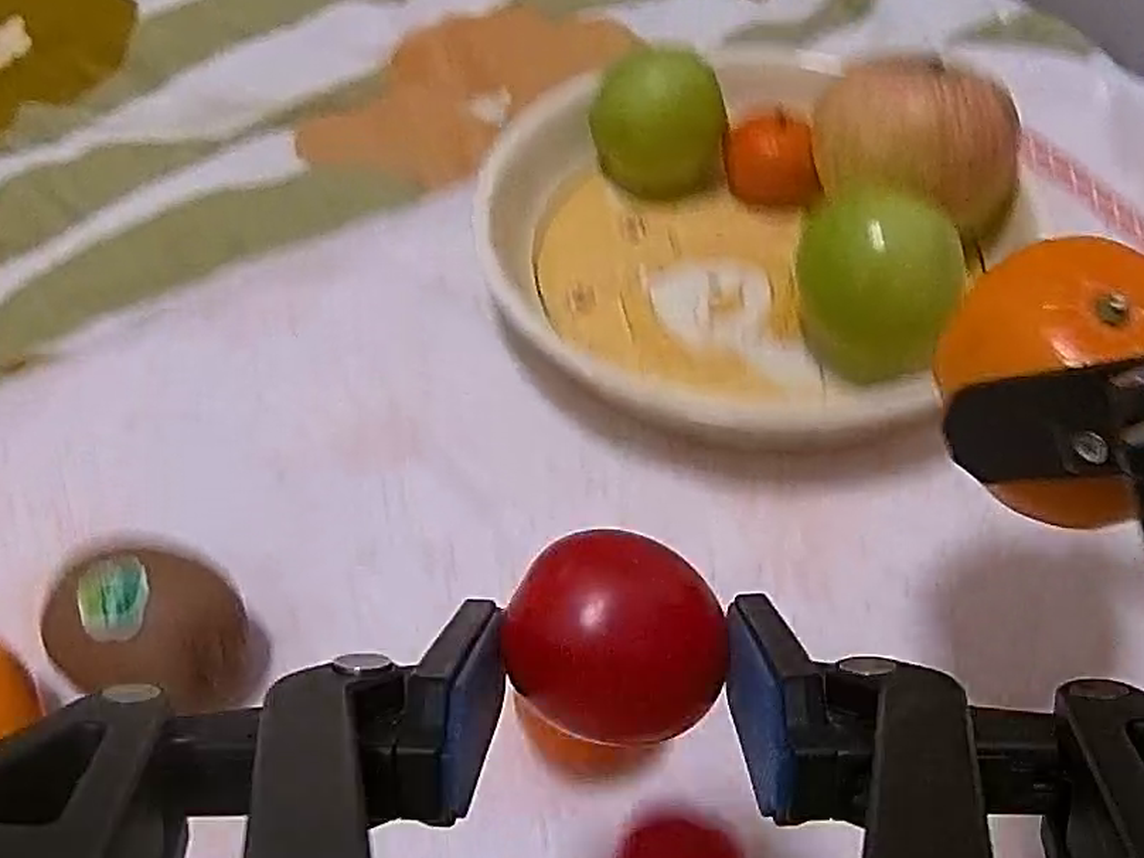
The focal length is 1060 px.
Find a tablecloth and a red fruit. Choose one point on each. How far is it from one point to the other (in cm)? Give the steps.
Tablecloth: pixel (356, 424), depth: about 33.5 cm
Red fruit: pixel (612, 633), depth: about 13.6 cm
Offset in the image plane: about 8.7 cm
Depth offset = 33.5 - 13.6 = 19.9 cm
Distance = sqrt(offset in the image plane^2 + depth offset^2) = sqrt(8.7^2 + 19.9^2) = 21.7 cm
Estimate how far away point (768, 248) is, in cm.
37.9
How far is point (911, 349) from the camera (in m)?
0.31
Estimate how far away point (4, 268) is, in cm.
67.3
